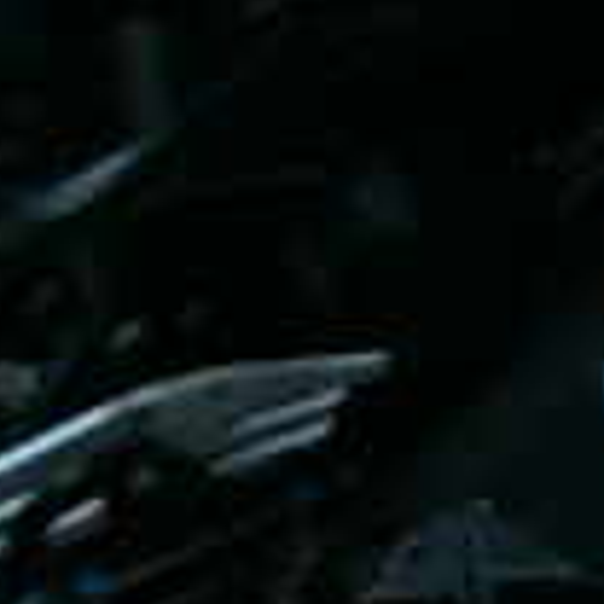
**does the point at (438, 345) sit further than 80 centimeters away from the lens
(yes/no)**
No.

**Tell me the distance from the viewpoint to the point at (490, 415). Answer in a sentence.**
The picture puts the point at (490, 415) at a depth of 46.5 centimeters.

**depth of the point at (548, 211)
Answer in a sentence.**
The distance between the lens and the point at (548, 211) is 51.1 centimeters.

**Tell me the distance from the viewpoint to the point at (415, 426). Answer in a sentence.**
The depth of the point at (415, 426) is 49.6 centimeters.

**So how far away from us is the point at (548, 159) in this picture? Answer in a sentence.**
From where the picture was taken, the point at (548, 159) is about 52.4 centimeters away.

